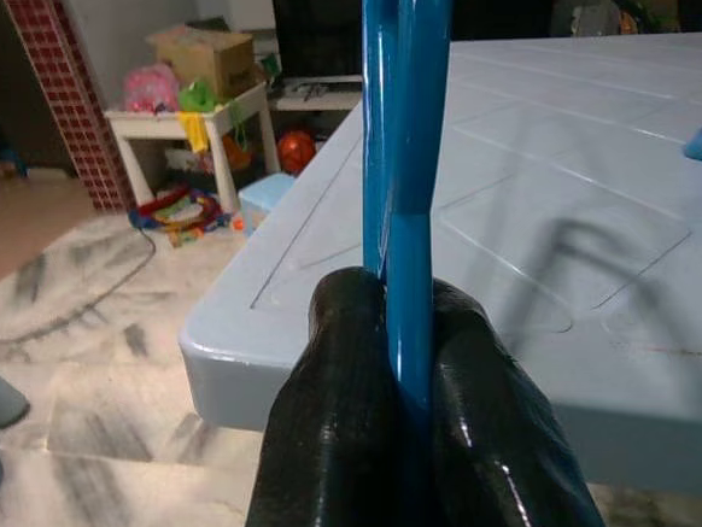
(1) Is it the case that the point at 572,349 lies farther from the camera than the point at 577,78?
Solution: no
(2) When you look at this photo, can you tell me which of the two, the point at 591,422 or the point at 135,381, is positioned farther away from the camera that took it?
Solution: the point at 135,381
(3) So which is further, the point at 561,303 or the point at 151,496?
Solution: the point at 151,496
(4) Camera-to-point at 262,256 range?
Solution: 250 mm
